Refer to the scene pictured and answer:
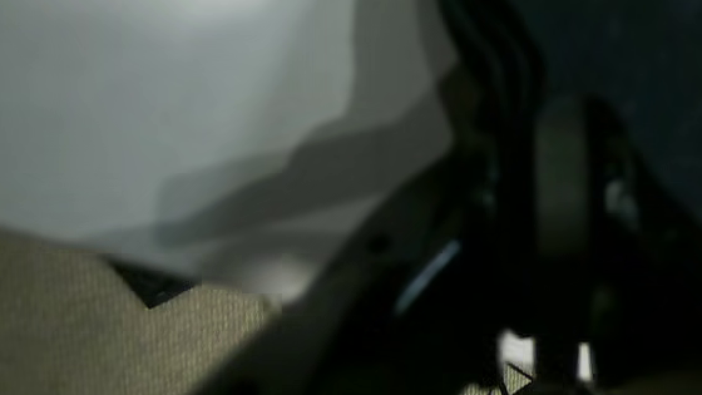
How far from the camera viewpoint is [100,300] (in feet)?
2.92

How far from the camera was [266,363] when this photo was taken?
73 mm

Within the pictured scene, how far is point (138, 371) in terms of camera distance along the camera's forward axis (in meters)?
0.92

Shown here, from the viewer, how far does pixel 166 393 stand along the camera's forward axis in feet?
3.03

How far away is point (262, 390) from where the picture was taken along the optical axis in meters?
0.07
